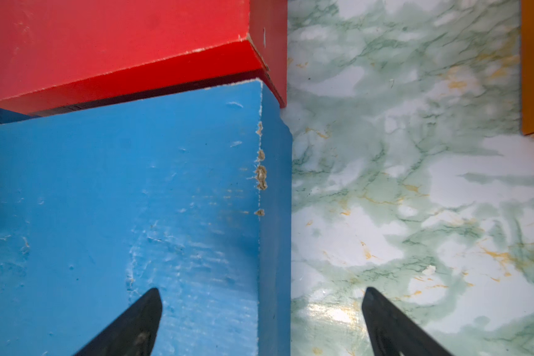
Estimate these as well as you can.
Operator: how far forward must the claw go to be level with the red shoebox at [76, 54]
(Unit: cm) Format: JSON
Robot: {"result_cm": 14.4}
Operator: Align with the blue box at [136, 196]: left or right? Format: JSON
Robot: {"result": "left"}
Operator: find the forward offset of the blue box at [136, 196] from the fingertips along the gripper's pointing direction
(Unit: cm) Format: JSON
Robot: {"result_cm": 6.7}
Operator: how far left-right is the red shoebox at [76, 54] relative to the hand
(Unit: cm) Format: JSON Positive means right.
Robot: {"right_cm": -16.0}
